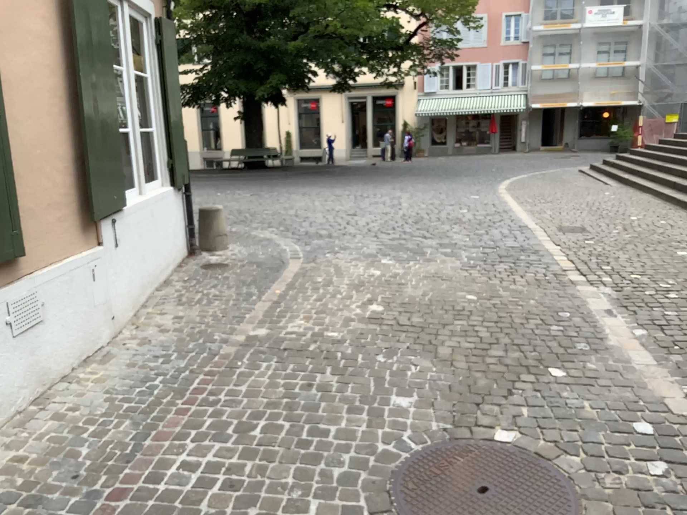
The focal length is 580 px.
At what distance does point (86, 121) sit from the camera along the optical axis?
3926 millimetres

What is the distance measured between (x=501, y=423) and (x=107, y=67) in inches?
148

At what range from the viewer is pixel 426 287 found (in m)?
4.89

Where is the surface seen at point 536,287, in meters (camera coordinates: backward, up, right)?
(-4.80, -0.24, 1.66)

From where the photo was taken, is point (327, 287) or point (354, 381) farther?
point (327, 287)

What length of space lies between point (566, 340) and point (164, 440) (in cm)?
254

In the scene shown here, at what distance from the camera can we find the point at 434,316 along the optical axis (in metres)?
4.23

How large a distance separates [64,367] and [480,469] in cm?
235

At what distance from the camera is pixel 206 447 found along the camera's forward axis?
2.61 meters

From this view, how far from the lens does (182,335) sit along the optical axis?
3891 mm

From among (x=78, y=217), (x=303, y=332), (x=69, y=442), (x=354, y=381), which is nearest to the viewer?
(x=69, y=442)

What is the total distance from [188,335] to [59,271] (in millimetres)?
965

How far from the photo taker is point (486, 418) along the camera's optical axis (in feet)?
9.21

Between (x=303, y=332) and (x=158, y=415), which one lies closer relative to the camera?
(x=158, y=415)

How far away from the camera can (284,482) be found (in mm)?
2346

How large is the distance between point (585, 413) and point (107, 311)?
298 centimetres

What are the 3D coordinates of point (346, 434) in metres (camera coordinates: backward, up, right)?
(-2.69, -0.82, 0.04)

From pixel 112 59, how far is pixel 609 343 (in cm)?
417

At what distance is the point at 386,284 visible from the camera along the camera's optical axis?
4.97 metres

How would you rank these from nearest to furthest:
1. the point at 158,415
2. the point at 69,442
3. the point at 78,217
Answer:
the point at 69,442 < the point at 158,415 < the point at 78,217

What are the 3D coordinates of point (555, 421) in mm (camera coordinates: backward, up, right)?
(-2760, -783, 1043)

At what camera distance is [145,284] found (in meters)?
4.64

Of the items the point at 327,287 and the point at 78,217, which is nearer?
the point at 78,217
